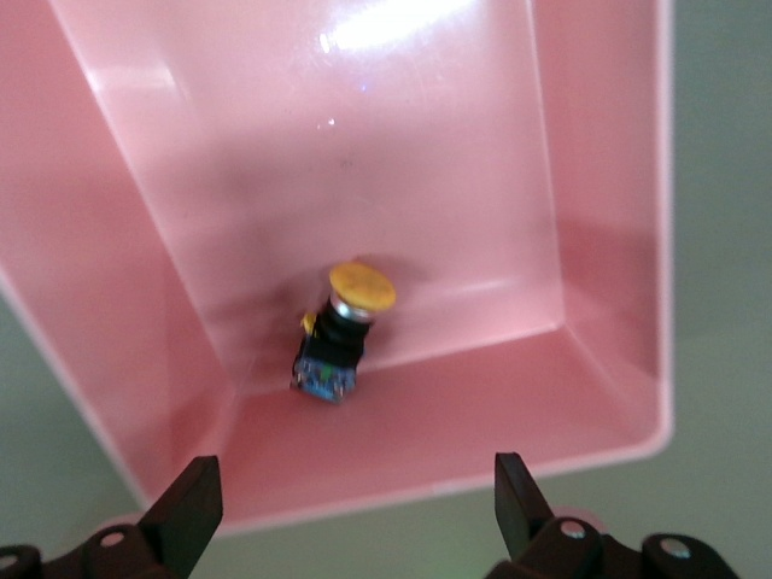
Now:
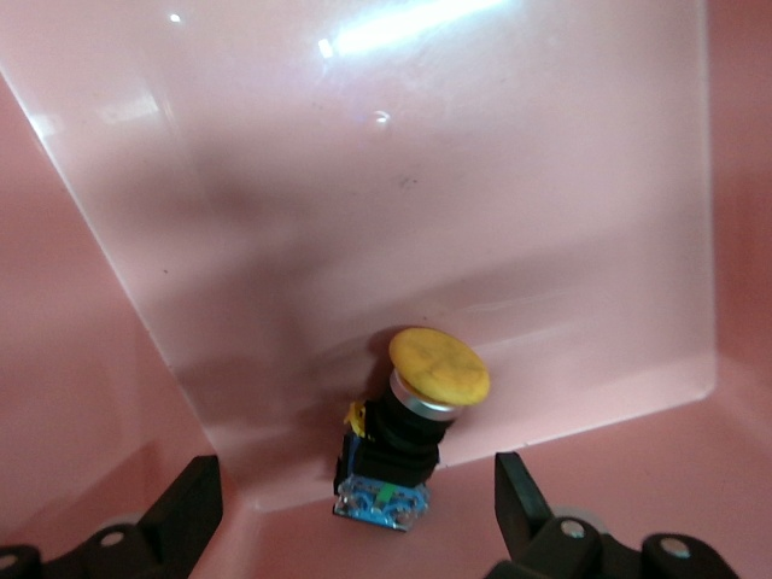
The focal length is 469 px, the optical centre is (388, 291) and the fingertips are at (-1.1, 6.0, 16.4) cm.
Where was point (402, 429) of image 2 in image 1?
[338, 329]
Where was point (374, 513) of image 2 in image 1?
[318, 389]
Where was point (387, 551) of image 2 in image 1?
[328, 417]
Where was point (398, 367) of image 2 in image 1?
[334, 286]
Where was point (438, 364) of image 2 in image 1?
[359, 283]
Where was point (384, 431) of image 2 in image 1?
[325, 331]
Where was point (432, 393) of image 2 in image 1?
[354, 302]
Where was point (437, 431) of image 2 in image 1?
[361, 331]
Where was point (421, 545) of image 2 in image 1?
[351, 414]
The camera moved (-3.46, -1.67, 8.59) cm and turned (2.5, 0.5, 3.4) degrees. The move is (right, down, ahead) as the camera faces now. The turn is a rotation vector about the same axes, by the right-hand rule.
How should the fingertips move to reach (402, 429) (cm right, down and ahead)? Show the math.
Match in image 1: (338, 329)
Lens distortion: small
Without the rotation = (338, 329) rotated by (-2.5, -0.5, -3.4) degrees = (337, 353)
Parallax in y = 353 - 429 = -76 px
Pixels from centre = 353 - 291 = 62 px
Depth = (focal length * move down - pixels from centre * move ahead) / parallax = (469 * (-1.67) - 62 * 8.59) / (-76) = (-783.23 - 532.58) / (-76) = -1315.81 / (-76) = 17.3 cm
Right of the camera = (x - centre x) * depth / focal length = (402 - 388) * 17.3 / 469 = 0.5 cm
Down from the camera = (y - centre y) * depth / focal length = (429 - 291) * 17.3 / 469 = 5.1 cm
From the fingertips = (right, down, depth) - fingertips = (0.5, 5.1, 17.3) - (-1.1, 6.0, 16.4) = (1.6, -0.9, 0.9) cm
Would the fingertips close on that exact spot? maybe
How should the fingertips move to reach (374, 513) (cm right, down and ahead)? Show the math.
Match in image 1: (318, 389)
Lens distortion: small
Without the rotation = (318, 389) rotated by (-2.5, -0.5, -3.4) degrees = (320, 415)
Parallax in y = 415 - 513 = -98 px
Pixels from centre = 415 - 291 = 124 px
Depth = (focal length * move down - pixels from centre * move ahead) / parallax = (469 * (-1.67) - 124 * 8.59) / (-98) = (-783.23 - 1065.16) / (-98) = -1848.39 / (-98) = 18.9 cm
Right of the camera = (x - centre x) * depth / focal length = (374 - 388) * 18.9 / 469 = -0.6 cm
Down from the camera = (y - centre y) * depth / focal length = (513 - 291) * 18.9 / 469 = 8.9 cm
From the fingertips = (right, down, depth) - fingertips = (-0.6, 8.9, 18.9) - (-1.1, 6.0, 16.4) = (0.5, 2.9, 2.5) cm
Would the fingertips close on that exact spot? no
